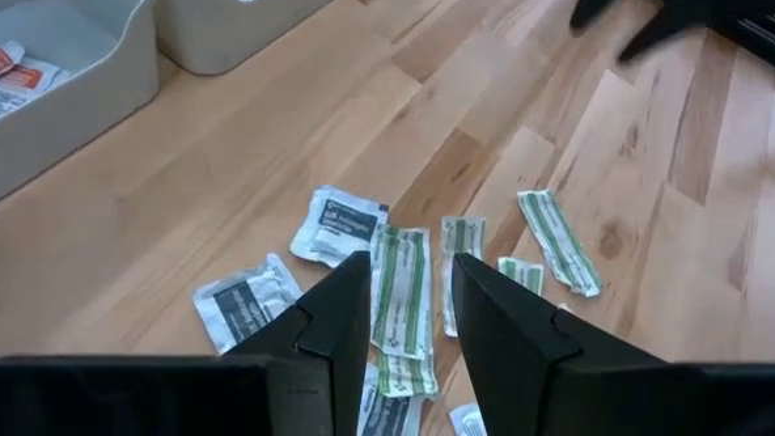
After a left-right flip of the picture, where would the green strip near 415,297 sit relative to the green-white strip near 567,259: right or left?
right

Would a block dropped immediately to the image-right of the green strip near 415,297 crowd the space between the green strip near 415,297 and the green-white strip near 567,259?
yes

